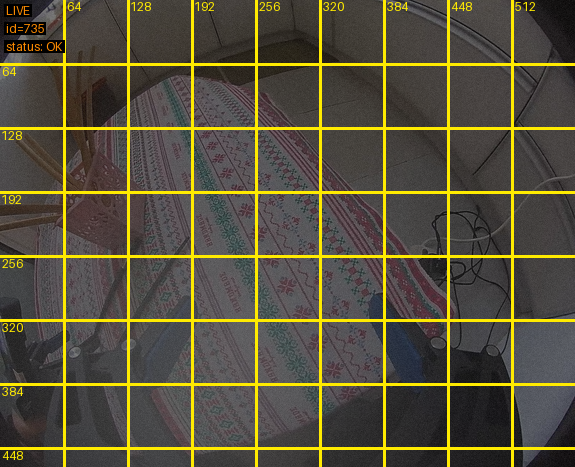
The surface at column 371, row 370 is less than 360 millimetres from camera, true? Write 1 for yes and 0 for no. 1
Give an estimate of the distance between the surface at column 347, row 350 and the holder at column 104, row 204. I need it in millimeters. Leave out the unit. 267
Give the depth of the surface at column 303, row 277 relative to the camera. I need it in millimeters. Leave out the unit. 193
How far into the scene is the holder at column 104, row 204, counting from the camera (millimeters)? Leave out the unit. 167
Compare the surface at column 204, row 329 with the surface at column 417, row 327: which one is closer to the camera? surface at column 417, row 327
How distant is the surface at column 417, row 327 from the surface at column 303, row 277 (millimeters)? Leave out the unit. 123
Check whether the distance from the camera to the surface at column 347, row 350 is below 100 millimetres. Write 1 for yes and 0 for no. 0
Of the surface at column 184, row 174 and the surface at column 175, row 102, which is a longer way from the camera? surface at column 175, row 102
